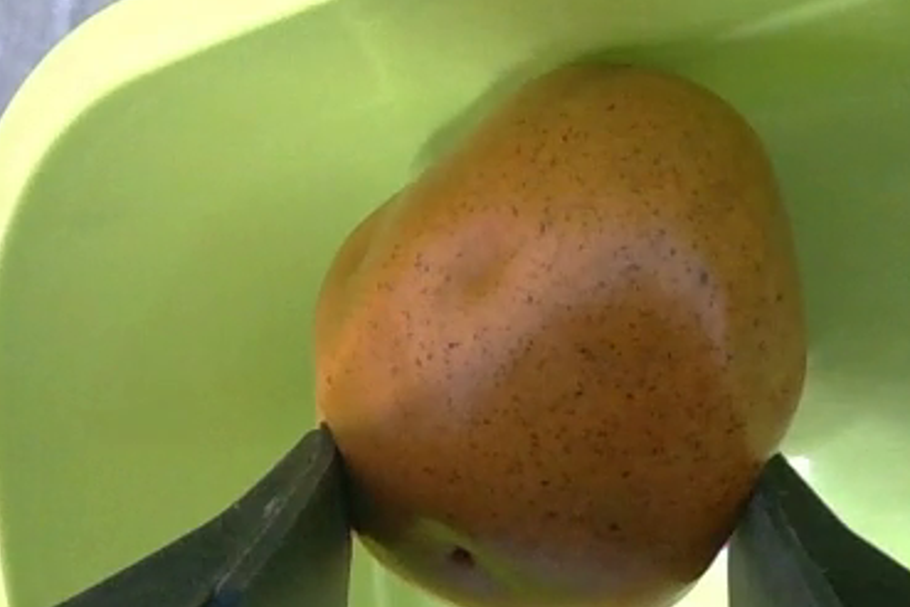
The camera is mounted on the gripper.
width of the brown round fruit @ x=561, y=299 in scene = 56 mm
